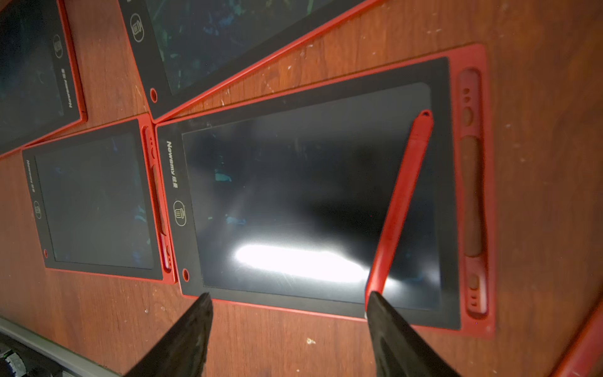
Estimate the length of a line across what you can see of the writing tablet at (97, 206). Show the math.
Physical span: about 13.6 cm
Endpoints: (86, 131), (108, 274)
Span in pixels = sqrt((108 - 86)^2 + (274 - 131)^2) = 145 px
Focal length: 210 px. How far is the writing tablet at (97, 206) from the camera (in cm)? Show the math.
Depth = focal length * physical span / span in pixels = 210 * 13.6 / 145 = 19.7 cm
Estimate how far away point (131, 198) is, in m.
0.194
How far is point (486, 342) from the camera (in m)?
0.119
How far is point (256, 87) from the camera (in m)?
0.145
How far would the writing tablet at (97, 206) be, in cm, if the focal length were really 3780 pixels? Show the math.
Depth = focal length * physical span / span in pixels = 3780 * 13.6 / 145 = 354.5 cm
